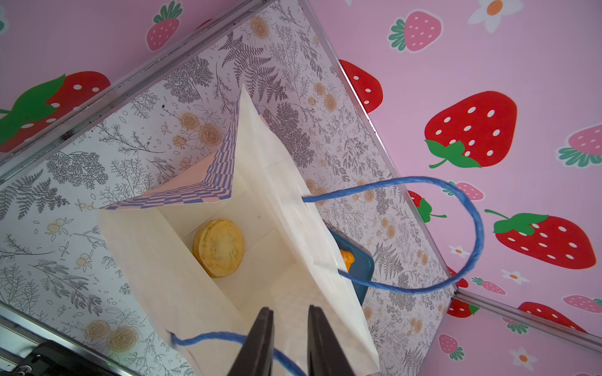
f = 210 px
farther of the spot at <271, 324> and the spot at <182, 151>:
the spot at <182, 151>
3D dist the spot at <465, 359> to the spot at <44, 134>:
1199 mm
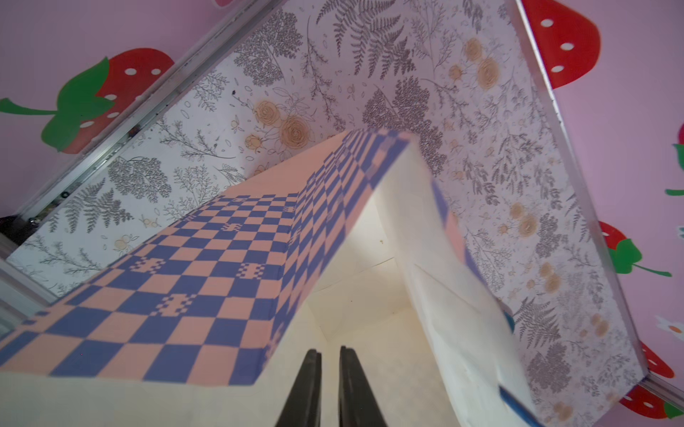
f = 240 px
farther of the spot at <309, 352> and the spot at <533, 29>:
the spot at <533, 29>
3D dist the spot at <533, 29> to the spot at <65, 207>:
670 mm
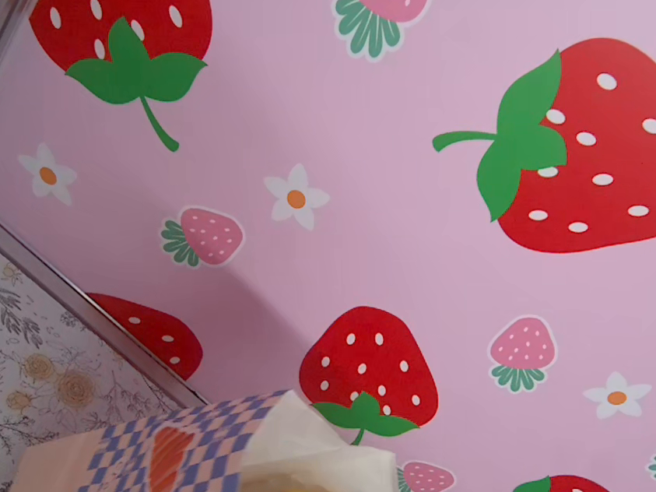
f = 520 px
farther of the spot at <385, 282> and the spot at <138, 491>:
the spot at <385, 282>
3D dist the spot at <532, 16> to the spot at <138, 491>:
390 mm
